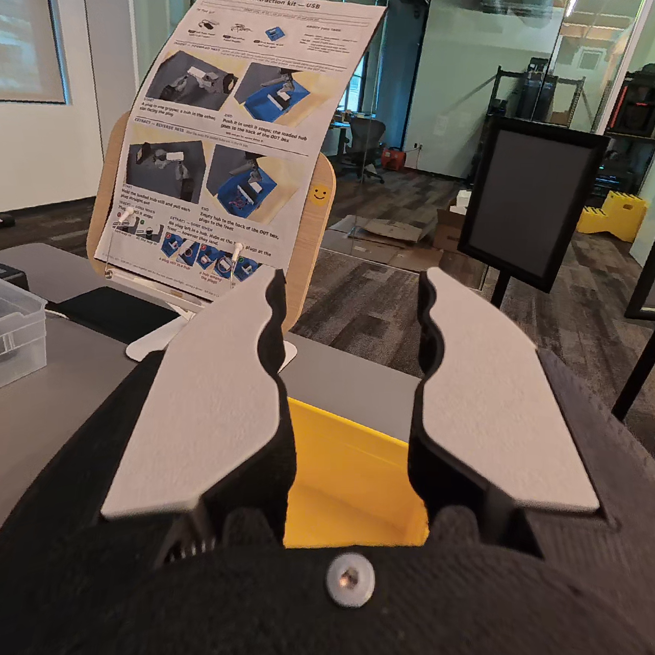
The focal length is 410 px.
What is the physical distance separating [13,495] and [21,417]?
0.117m

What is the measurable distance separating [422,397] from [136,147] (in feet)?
1.965

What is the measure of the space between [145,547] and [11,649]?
0.015 metres

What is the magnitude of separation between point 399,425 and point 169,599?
55.2 centimetres

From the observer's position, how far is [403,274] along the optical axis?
291.2 centimetres

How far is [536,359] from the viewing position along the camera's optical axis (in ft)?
0.286

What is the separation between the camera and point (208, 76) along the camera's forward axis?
1.711ft

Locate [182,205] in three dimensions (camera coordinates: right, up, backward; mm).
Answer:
(-183, 161, -534)

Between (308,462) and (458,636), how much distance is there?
1.440 feet

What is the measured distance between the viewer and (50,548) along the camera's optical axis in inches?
2.48

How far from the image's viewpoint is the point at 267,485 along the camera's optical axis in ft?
0.248

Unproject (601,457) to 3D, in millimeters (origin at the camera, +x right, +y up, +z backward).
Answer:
(47, -21, -68)

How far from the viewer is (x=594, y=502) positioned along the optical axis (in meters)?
0.062

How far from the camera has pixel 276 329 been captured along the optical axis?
107 millimetres

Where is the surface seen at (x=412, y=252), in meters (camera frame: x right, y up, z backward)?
(0.728, 0.644, -3.338)

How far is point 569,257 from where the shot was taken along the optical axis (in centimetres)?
375.1

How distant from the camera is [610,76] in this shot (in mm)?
3536

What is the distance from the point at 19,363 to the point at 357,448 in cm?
46.1
